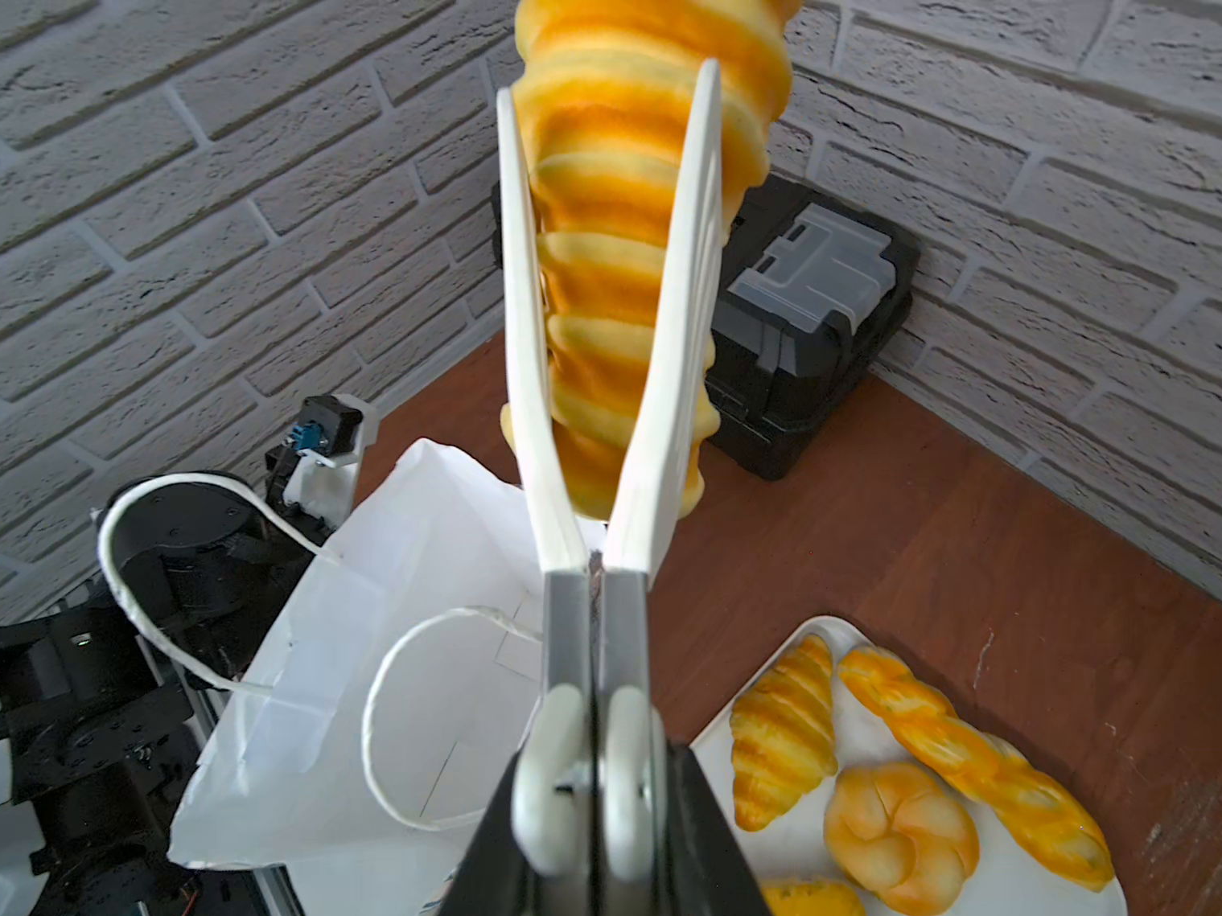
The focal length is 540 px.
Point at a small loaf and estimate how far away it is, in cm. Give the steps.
Location: (780, 718)
Edge pixels: (732, 736), (833, 730)
Size in pixels = sqrt((833 - 732)^2 + (736 - 730)^2) = 101 px
Physical size ≈ 7.6 cm
Depth = focal length * physical size / size in pixels = 540 * 7.6 / 101 = 40.6 cm
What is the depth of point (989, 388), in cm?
51.7
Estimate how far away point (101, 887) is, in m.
0.353
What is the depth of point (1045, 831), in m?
0.372
